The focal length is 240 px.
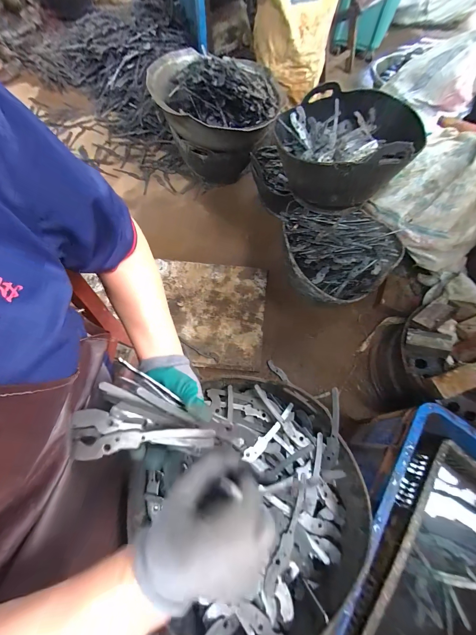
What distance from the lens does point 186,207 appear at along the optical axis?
1199mm

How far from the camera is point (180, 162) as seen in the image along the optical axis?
1.293m

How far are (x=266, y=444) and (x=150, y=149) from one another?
5.240ft

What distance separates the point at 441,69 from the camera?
1.137 meters

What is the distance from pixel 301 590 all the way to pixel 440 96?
74.17 inches

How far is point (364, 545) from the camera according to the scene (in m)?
0.381

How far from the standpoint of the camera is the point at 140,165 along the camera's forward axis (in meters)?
1.328

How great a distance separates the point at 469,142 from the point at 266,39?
168.7 centimetres

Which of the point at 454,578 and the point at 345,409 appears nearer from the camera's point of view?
the point at 454,578

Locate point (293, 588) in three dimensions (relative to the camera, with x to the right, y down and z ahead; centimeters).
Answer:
(9.5, 46.0, 41.3)

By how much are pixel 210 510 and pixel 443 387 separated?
74.7cm

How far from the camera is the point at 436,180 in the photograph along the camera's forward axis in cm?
86.1

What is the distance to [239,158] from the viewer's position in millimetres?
1148

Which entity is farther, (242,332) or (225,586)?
(242,332)

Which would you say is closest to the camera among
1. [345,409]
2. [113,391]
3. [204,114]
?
[113,391]

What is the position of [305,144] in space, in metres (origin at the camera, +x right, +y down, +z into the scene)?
(0.251, -0.640, 0.903)

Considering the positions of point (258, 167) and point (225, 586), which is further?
point (258, 167)

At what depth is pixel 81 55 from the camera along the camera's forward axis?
5.846ft

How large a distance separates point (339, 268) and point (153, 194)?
0.959m

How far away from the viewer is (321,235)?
837mm

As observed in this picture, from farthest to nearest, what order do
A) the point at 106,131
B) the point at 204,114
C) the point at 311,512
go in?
the point at 106,131, the point at 204,114, the point at 311,512

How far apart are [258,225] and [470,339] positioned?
88.7 cm

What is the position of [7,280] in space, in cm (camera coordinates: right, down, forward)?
(-16.2, -2.6, 17.1)
